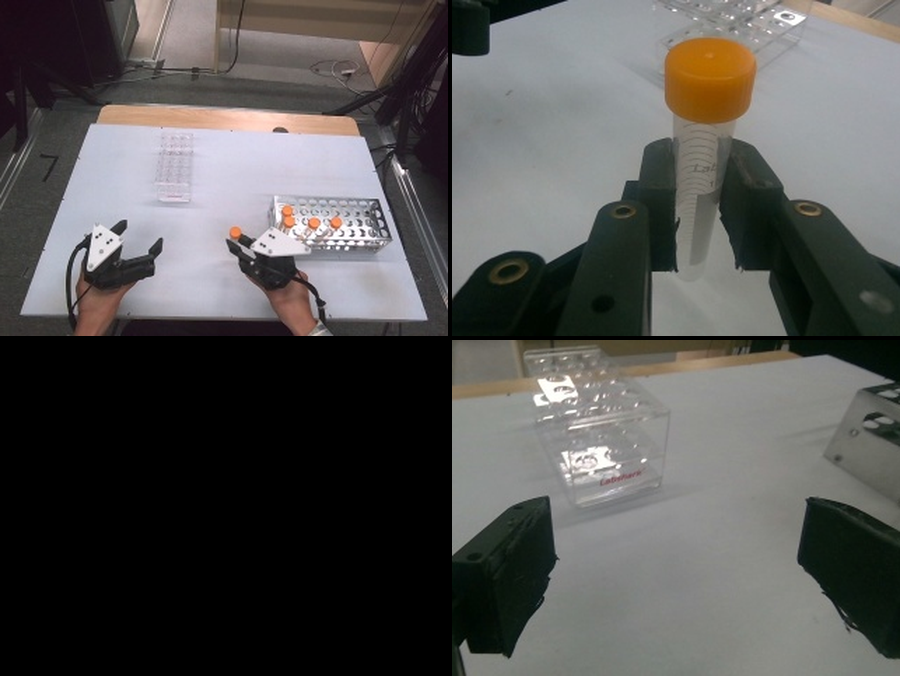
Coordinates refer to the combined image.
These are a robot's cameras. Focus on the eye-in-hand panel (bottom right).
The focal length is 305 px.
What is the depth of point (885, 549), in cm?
7.0
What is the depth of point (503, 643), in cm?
6.9
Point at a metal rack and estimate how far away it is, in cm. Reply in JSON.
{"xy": [894, 445], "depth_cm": 26.5}
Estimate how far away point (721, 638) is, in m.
0.18
